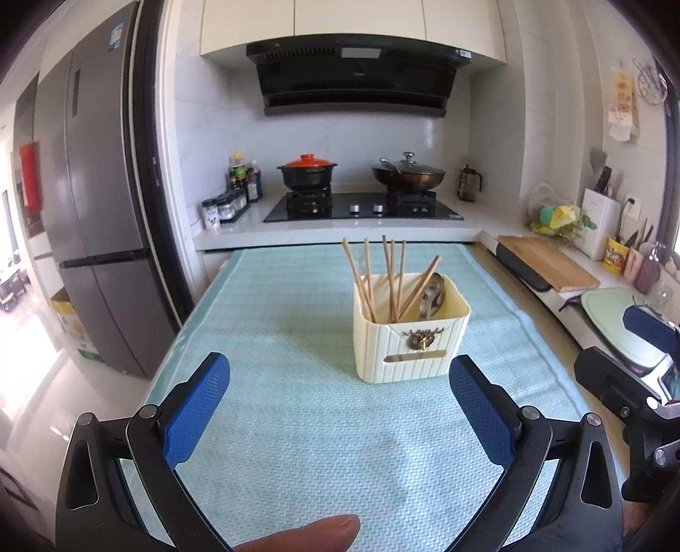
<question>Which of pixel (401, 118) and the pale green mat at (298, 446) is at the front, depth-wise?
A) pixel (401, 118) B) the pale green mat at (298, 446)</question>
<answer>B</answer>
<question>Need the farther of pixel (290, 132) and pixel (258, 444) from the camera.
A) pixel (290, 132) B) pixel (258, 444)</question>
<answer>A</answer>
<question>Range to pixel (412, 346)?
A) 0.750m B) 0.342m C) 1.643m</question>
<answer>B</answer>
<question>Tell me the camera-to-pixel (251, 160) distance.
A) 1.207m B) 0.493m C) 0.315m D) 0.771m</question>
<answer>A</answer>
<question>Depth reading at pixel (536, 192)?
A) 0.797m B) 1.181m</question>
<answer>A</answer>
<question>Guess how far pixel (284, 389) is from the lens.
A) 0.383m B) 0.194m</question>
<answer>A</answer>
